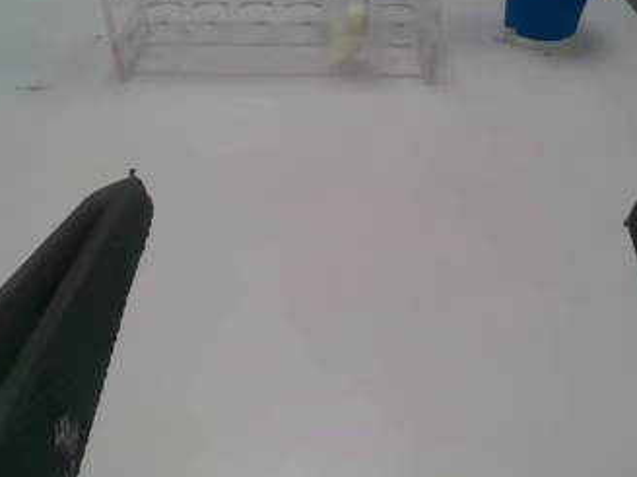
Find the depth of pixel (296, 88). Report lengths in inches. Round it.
18 in.
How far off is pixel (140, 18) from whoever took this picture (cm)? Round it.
47 cm.
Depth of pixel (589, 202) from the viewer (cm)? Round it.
37 cm.
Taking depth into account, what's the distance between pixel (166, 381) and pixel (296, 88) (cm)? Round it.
25 cm.
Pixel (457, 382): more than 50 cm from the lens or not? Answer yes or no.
No.
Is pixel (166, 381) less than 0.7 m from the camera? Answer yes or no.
Yes.
